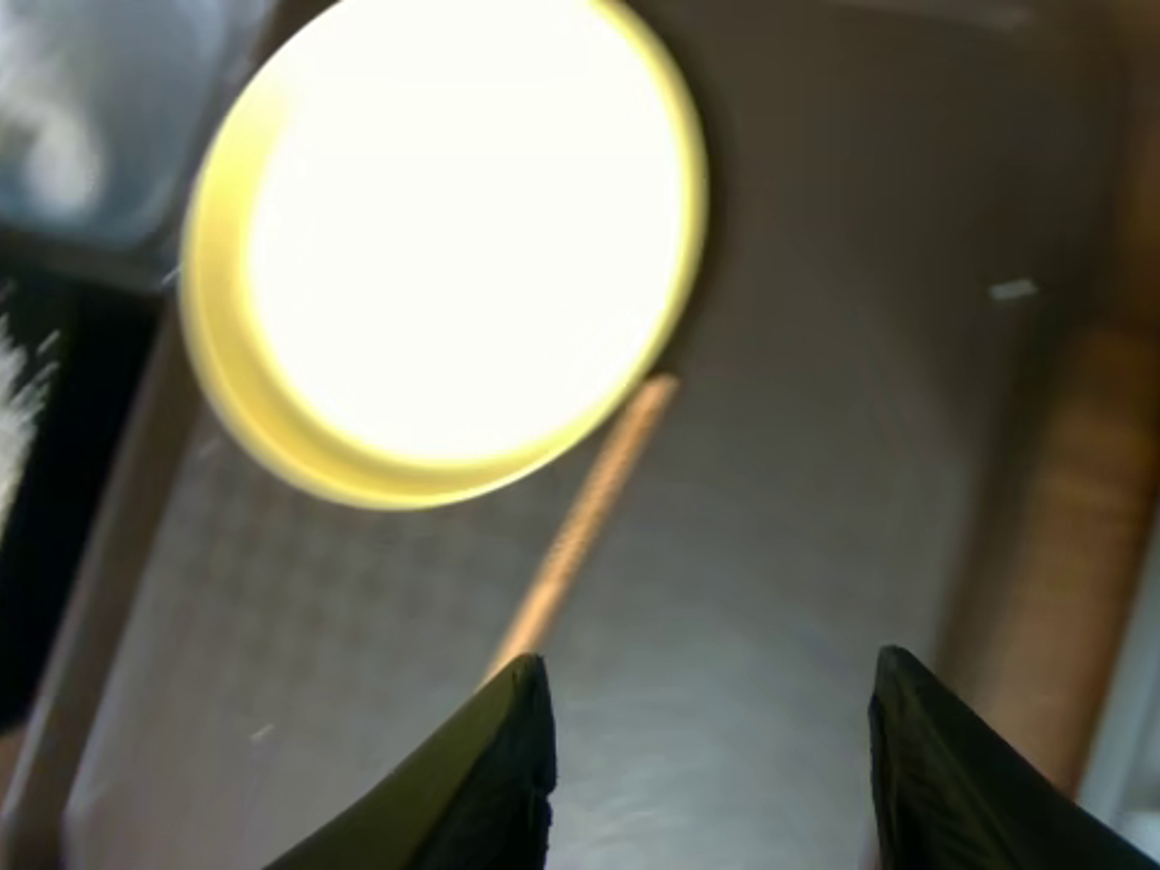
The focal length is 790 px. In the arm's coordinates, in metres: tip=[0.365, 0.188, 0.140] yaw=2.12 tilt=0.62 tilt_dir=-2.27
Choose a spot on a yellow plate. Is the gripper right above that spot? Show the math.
Yellow plate: pixel (443, 240)
Spot straight below the gripper: (806, 620)
Offset right in the image ≈ -0.124 m
Offset up in the image ≈ 0.129 m
Image right, in the arm's axes = (cos(yaw), sin(yaw)) = (cos(2.12), sin(2.12)) = (-0.522, 0.853)
Image up, in the arm's axes = (-sin(yaw), cos(yaw)) = (-0.853, -0.522)
Move = offset right * image right + offset up * image up = -0.124 * (-0.522, 0.853) + 0.129 * (-0.853, -0.522) = (-0.045, -0.173) m
New position = tip + move = (0.365, 0.188) + (-0.045, -0.173) = (0.320, 0.015) m
Length of the move = sqrt((-0.045)^2 + (-0.173)^2) = 0.179 m
Lined up (within 0.02 m)? 0.179 >= 0.02, so no
